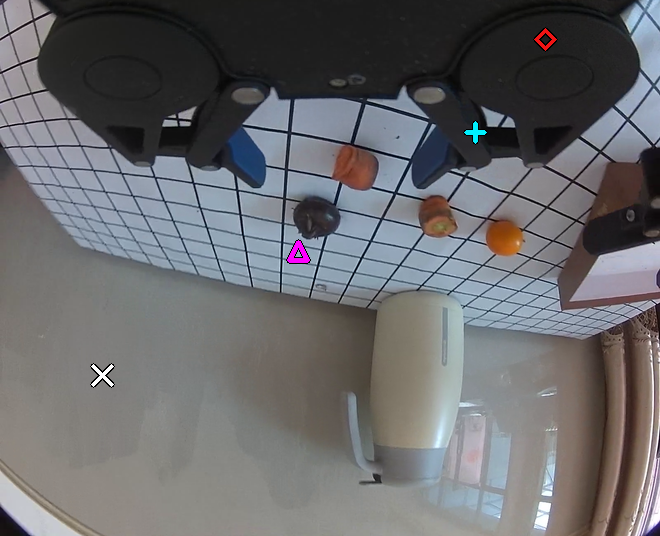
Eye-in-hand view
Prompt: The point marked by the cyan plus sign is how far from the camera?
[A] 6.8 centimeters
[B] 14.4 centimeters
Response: A

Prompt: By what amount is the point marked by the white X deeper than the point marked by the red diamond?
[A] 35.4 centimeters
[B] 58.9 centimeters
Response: A

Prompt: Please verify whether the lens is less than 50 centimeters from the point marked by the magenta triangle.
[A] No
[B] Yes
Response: B

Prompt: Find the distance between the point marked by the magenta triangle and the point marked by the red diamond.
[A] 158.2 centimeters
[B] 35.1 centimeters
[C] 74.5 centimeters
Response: B

